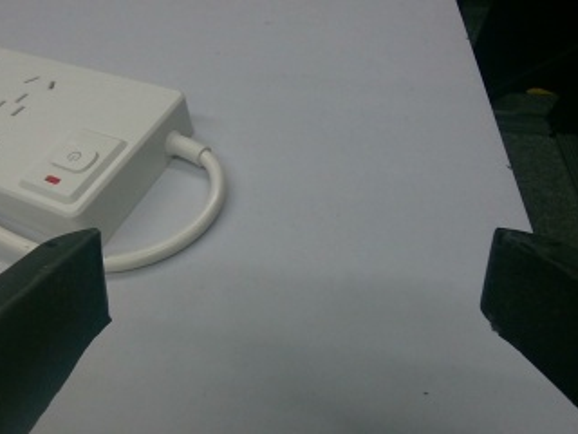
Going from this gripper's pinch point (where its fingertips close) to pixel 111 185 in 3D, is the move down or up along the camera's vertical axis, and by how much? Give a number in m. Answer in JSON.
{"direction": "up", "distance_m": 0.020}

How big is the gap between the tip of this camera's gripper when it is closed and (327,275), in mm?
54

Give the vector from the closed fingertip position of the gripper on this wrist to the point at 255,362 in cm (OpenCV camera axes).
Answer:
(-1.1, 4.5, 2.5)

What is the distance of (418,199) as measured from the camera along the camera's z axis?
0.624 ft

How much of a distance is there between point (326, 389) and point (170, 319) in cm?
6.2

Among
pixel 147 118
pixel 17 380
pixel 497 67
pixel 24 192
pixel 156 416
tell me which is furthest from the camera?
pixel 497 67

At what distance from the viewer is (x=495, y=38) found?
4.070 feet

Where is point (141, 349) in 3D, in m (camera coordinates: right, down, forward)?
(-0.053, 0.048, 0.138)

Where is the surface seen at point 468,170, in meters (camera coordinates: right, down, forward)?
(0.089, -0.023, 0.204)

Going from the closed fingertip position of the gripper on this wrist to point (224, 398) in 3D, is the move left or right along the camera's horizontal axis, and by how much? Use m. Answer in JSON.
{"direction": "left", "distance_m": 0.021}

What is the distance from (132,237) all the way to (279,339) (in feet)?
0.257

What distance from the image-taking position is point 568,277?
75 millimetres

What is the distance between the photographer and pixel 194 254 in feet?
0.541

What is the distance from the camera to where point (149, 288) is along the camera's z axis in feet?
0.505

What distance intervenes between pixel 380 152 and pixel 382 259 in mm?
67

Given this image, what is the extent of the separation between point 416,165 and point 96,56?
0.732 feet

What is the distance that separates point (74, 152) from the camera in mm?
162

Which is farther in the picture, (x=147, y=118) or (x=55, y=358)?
(x=147, y=118)

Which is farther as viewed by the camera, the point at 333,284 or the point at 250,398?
the point at 333,284

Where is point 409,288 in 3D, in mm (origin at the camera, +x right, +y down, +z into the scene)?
(47, 28, 160)

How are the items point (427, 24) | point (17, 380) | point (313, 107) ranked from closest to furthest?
point (17, 380) < point (313, 107) < point (427, 24)

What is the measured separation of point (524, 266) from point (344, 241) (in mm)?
93

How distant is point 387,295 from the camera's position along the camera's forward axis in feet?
0.517

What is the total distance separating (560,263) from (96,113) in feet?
0.612

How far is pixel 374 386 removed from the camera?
0.445ft

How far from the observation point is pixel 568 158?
1.275m

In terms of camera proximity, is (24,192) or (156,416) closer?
(156,416)
